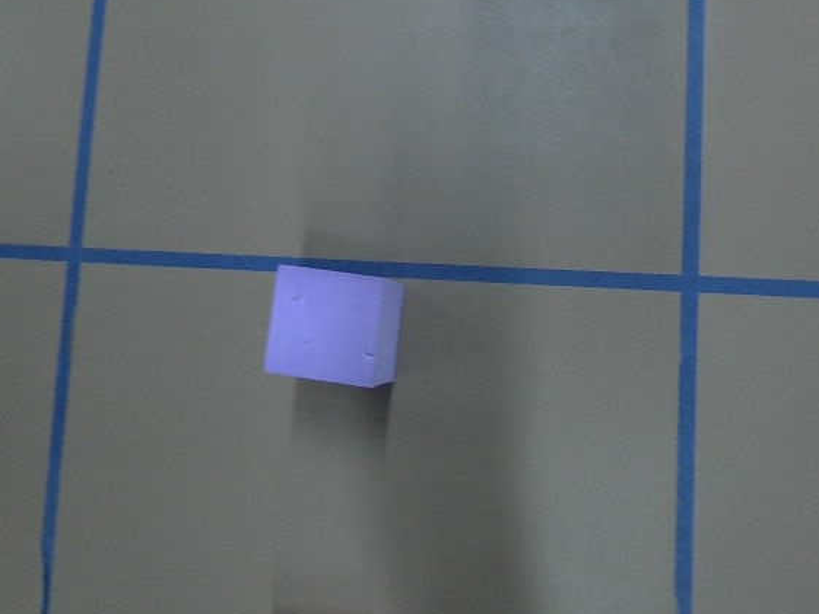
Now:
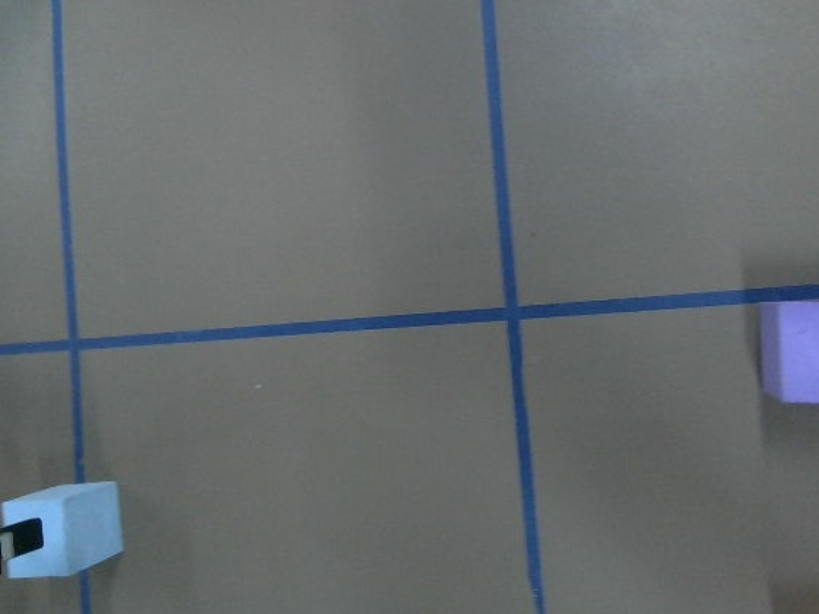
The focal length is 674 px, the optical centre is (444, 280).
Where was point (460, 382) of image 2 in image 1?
[9, 323]
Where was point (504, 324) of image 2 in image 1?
[64, 265]
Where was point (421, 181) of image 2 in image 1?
[8, 99]
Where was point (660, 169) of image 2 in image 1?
[245, 121]
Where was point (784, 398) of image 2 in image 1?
[269, 369]
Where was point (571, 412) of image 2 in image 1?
[114, 368]
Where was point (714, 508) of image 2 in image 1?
[235, 487]
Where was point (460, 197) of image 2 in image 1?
[45, 122]
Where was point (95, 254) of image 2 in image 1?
out of view
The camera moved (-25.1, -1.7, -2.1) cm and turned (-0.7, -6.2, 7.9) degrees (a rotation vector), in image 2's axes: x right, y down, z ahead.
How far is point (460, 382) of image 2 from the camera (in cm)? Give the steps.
Match in image 1: (9, 323)
Lens distortion: small
With the camera's turn undone = (9, 323) rotated by (0.7, 6.2, -7.9) degrees = (115, 363)
Shift in x = 115 - 460 = -345 px
Pixels from centre = 115 - 444 = -329 px
Depth = (focal length * move right - pixels from centre * move ahead) / shift = (674 * (-25.1) - (-329) * (-2.1)) / (-345) = (-16917.4 - 690.9) / (-345) = -17608.3 / (-345) = 51.0 cm
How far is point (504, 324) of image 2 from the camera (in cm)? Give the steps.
Match in image 1: (64, 265)
Lens distortion: small
With the camera's turn undone = (64, 265) rotated by (0.7, 6.2, -7.9) degrees = (156, 303)
Shift in x = 156 - 504 = -348 px
Pixels from centre = 156 - 444 = -288 px
Depth = (focal length * move right - pixels from centre * move ahead) / shift = (674 * (-25.1) - (-288) * (-2.1)) / (-348) = (-16917.4 - 604.8) / (-348) = -17522.2 / (-348) = 50.4 cm
